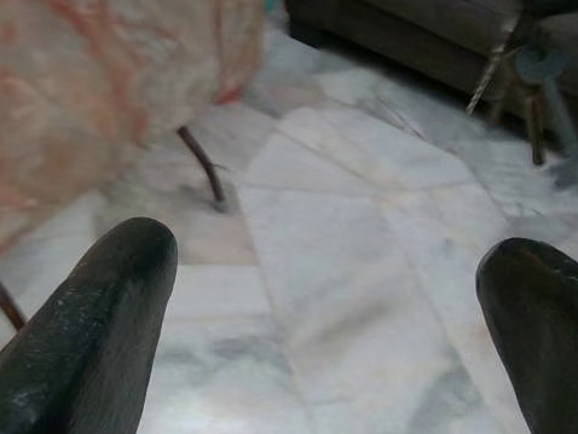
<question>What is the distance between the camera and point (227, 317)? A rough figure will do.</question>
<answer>Somewhere near 36 in.</answer>
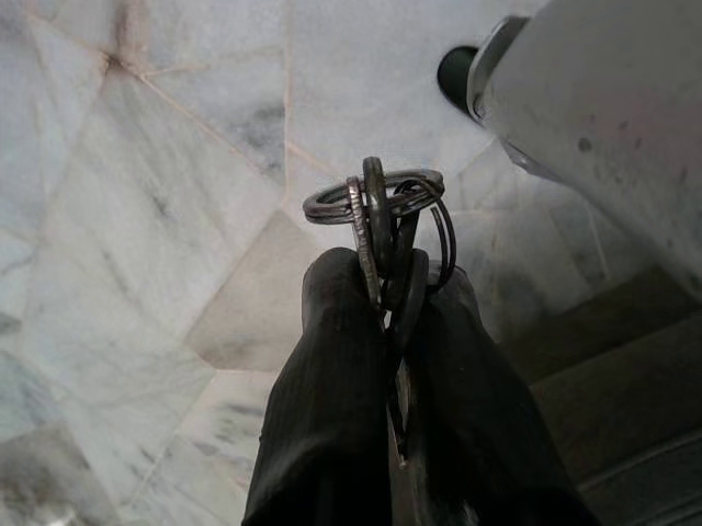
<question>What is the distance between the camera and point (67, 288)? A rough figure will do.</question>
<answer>Somewhere near 33 in.</answer>
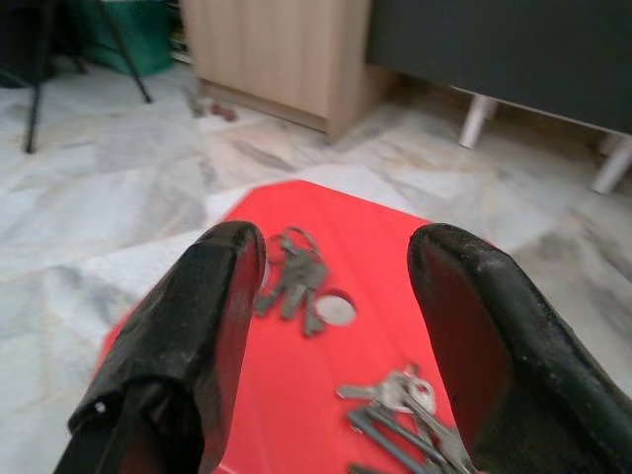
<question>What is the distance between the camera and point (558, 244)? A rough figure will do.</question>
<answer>Somewhere near 39 in.</answer>
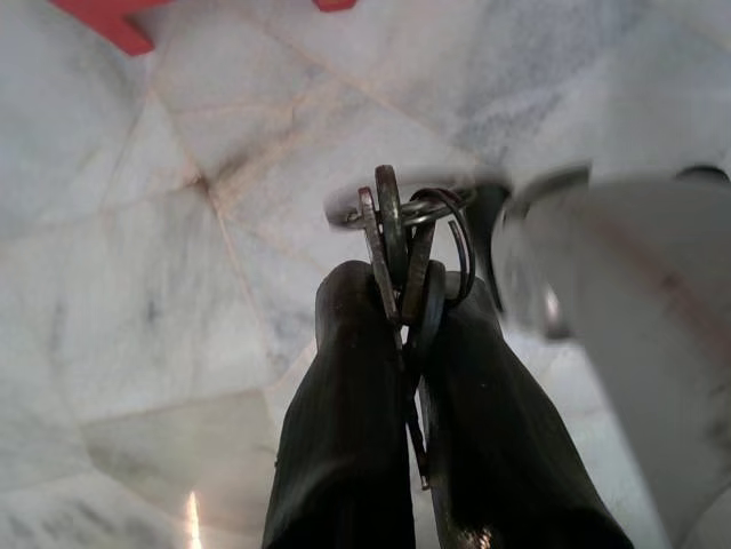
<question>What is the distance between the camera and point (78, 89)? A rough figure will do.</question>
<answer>Somewhere near 25 in.</answer>
